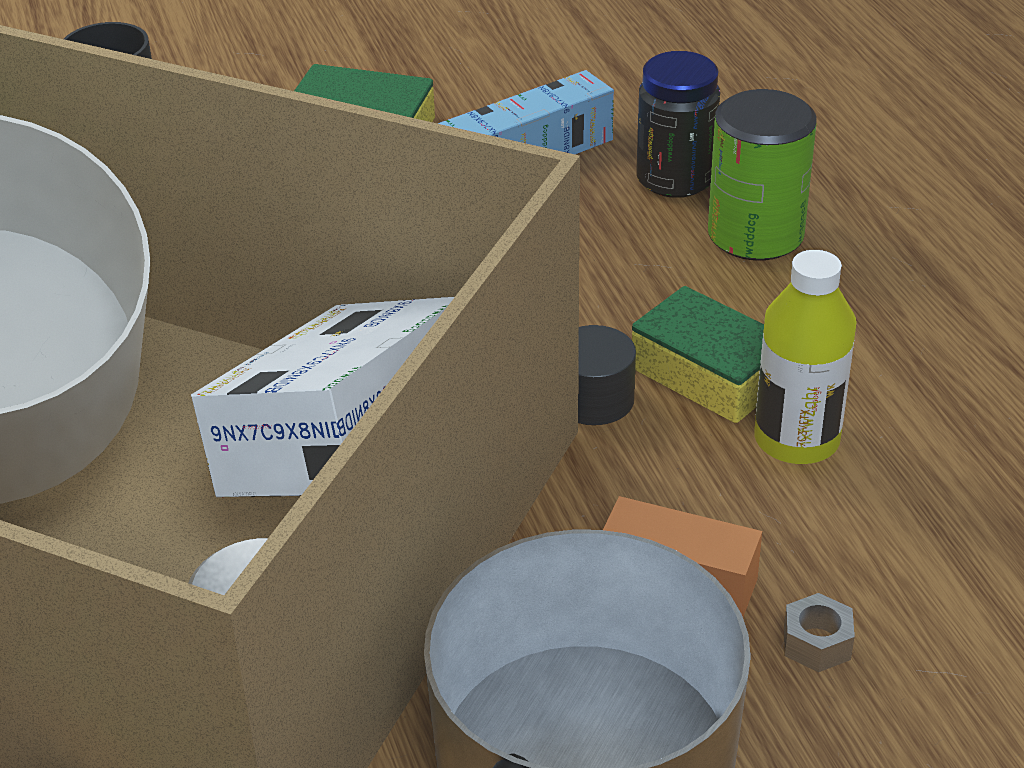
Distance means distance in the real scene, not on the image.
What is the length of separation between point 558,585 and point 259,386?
0.20 metres

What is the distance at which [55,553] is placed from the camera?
2.642 ft

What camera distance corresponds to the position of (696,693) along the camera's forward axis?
1.01 meters

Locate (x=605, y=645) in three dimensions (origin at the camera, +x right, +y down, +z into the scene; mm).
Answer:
(55, 154, 1039)

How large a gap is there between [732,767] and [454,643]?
0.17 m

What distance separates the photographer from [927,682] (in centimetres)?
102.1

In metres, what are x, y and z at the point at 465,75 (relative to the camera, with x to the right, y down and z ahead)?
(-0.041, -0.272, 1.559)

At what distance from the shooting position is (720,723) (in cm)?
88.1

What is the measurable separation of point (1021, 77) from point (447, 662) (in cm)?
85.2

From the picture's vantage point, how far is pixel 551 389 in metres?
1.12

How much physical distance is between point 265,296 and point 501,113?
293 mm

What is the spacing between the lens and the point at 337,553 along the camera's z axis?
2.844 ft

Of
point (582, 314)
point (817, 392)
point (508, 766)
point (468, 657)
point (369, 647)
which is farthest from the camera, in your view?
point (582, 314)

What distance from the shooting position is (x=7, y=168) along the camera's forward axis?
41.82 inches

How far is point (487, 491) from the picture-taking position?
3.450 ft

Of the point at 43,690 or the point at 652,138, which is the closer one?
the point at 43,690

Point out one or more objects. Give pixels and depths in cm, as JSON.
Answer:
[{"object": "cylinder", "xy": [605, 375], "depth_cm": 117.1}, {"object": "box", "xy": [305, 395], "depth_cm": 97.7}]
